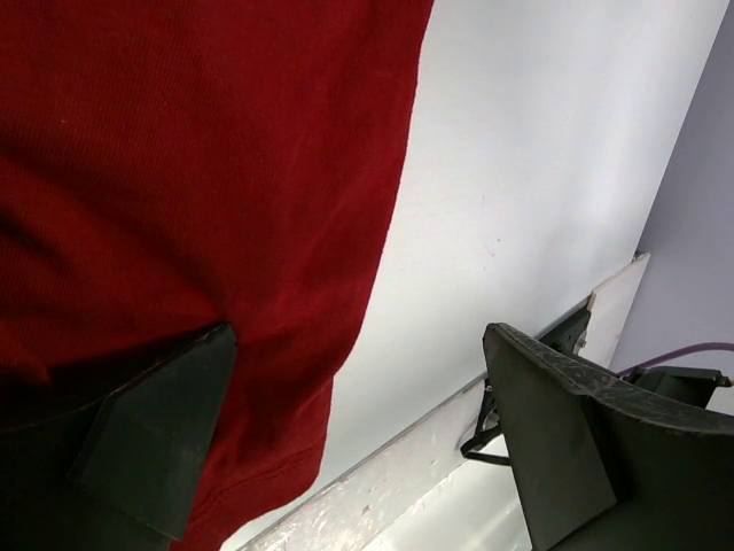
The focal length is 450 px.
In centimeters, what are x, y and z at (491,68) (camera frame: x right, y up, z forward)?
(5.4, 9.6, 20.0)

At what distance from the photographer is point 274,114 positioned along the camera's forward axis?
11.6 centimetres

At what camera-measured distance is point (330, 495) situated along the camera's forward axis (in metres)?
0.242

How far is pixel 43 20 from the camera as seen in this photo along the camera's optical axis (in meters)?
0.078

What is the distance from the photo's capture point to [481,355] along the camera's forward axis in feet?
1.052

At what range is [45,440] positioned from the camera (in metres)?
0.066

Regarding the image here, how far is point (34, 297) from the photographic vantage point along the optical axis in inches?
3.74

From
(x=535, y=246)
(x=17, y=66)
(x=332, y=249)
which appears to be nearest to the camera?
(x=17, y=66)

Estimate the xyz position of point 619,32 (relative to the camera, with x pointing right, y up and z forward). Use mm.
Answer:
(159, 158, 282)

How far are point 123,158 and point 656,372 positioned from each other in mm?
386

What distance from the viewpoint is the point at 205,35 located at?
95mm

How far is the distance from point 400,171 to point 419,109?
30mm

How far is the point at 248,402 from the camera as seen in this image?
0.158m

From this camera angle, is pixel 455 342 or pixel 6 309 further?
pixel 455 342

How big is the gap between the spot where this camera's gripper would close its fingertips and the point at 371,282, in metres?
0.034

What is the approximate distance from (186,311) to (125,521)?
0.053 m

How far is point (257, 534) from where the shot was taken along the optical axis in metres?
0.208

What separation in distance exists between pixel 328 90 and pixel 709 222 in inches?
23.21

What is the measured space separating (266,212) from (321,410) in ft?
0.313

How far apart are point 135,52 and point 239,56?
23 millimetres

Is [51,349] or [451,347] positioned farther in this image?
[451,347]

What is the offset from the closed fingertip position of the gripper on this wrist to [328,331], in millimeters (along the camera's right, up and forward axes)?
(-10, -2, 19)

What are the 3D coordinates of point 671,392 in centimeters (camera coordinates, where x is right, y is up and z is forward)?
(22.2, -8.1, 32.8)

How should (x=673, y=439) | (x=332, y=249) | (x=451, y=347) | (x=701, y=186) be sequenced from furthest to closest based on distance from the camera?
(x=701, y=186), (x=451, y=347), (x=332, y=249), (x=673, y=439)

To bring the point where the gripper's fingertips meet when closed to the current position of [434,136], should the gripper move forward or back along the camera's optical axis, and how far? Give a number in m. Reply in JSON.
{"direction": "forward", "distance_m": 0.039}

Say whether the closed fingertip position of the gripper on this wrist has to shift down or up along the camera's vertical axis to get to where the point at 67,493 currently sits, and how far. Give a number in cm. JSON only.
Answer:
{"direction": "down", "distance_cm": 1.7}

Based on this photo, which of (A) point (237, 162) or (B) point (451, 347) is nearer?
(A) point (237, 162)
